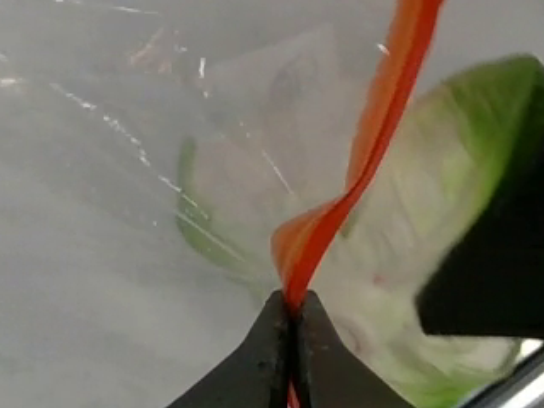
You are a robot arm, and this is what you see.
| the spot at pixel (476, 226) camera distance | 7.0in |
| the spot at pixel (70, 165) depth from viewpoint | 15.3in |
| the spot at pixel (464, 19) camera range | 15.8in |
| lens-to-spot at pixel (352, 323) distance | 8.1in |
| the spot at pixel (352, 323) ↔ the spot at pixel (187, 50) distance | 9.5in |
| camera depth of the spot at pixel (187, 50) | 15.6in |
